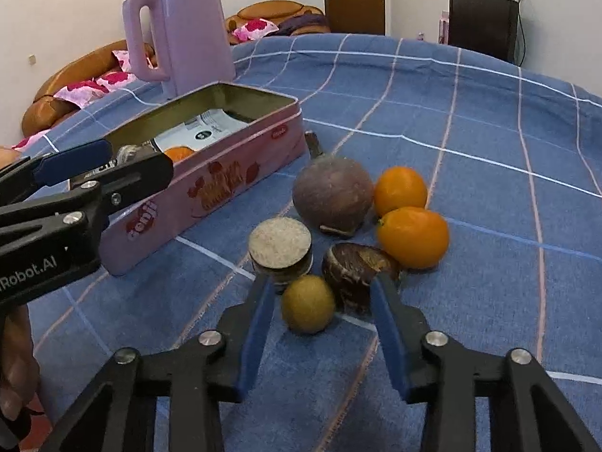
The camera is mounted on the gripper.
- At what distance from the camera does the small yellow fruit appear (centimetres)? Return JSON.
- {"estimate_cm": 12.5}
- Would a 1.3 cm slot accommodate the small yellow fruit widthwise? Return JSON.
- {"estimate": false}
